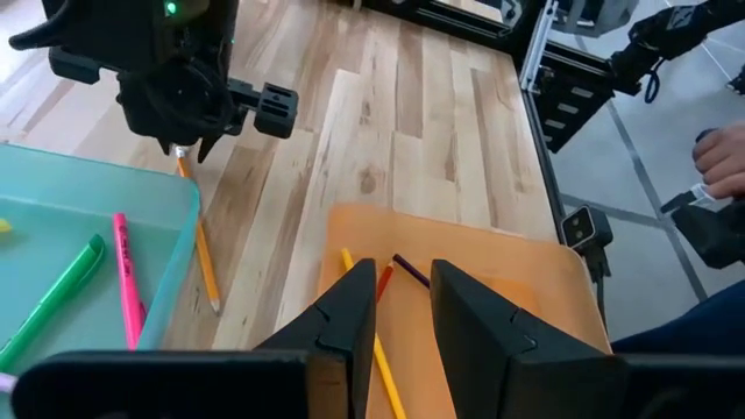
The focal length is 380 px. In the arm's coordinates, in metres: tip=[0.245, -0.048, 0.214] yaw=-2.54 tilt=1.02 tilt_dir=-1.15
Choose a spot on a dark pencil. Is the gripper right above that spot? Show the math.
Dark pencil: pixel (399, 260)
Where the gripper would land: (308, 413)
Gap right in the image ≈ 0.075 m
Gap up in the image ≈ 0.139 m
Image right, in the arm's axes = (cos(yaw), sin(yaw)) = (cos(-2.54), sin(-2.54)) = (-0.824, -0.566)
Image up, in the arm's axes = (-sin(yaw), cos(yaw)) = (0.566, -0.824)
Move = gap right × image right + gap up × image up = 0.075 × (-0.824, -0.566) + 0.139 × (0.566, -0.824) = (0.017, -0.157) m
Target = tip + move = (0.245, -0.048) + (0.017, -0.157) = (0.262, -0.205) m
Distance to move = √(0.017² + (-0.157)²) = 0.158 m
Lined up (within 0.02 m)? 0.158 ≥ 0.02, so no
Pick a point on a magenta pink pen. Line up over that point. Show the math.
Magenta pink pen: pixel (133, 307)
Where the gripper would land: (308, 413)
Gap right in the image ≈ -0.141 m
Gap up in the image ≈ 0.064 m
Image right, in the arm's axes = (cos(yaw), sin(yaw)) = (cos(-2.54), sin(-2.54)) = (-0.824, -0.566)
Image up, in the arm's axes = (-sin(yaw), cos(yaw)) = (0.566, -0.824)
Move = gap right × image right + gap up × image up = -0.141 × (-0.824, -0.566) + 0.064 × (0.566, -0.824) = (0.152, 0.027) m
Target = tip + move = (0.245, -0.048) + (0.152, 0.027) = (0.397, -0.021) m
Distance to move = √(0.152² + 0.027²) = 0.154 m
Already lined up (within 0.02 m)? 0.154 ≥ 0.02, so no
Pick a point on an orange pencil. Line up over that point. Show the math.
Orange pencil: pixel (203, 250)
Where the gripper would land: (308, 413)
Gap right in the image ≈ -0.106 m
Gap up in the image ≈ 0.123 m
Image right, in the arm's axes = (cos(yaw), sin(yaw)) = (cos(-2.54), sin(-2.54)) = (-0.824, -0.566)
Image up, in the arm's axes = (-sin(yaw), cos(yaw)) = (0.566, -0.824)
Move = gap right × image right + gap up × image up = -0.106 × (-0.824, -0.566) + 0.123 × (0.566, -0.824) = (0.157, -0.041) m
Target = tip + move = (0.245, -0.048) + (0.157, -0.041) = (0.402, -0.089) m
Distance to move = √(0.157² + (-0.041)²) = 0.162 m
Already lined up (within 0.02 m)? 0.162 ≥ 0.02, so no
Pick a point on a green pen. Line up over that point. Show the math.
Green pen: pixel (76, 275)
Where the gripper would land: (308, 413)
Gap right in the image ≈ -0.190 m
Gap up in the image ≈ 0.086 m
Image right, in the arm's axes = (cos(yaw), sin(yaw)) = (cos(-2.54), sin(-2.54)) = (-0.824, -0.566)
Image up, in the arm's axes = (-sin(yaw), cos(yaw)) = (0.566, -0.824)
Move = gap right × image right + gap up × image up = -0.190 × (-0.824, -0.566) + 0.086 × (0.566, -0.824) = (0.205, 0.037) m
Target = tip + move = (0.245, -0.048) + (0.205, 0.037) = (0.450, -0.011) m
Distance to move = √(0.205² + 0.037²) = 0.208 m
Already lined up (within 0.02 m)? 0.208 ≥ 0.02, so no
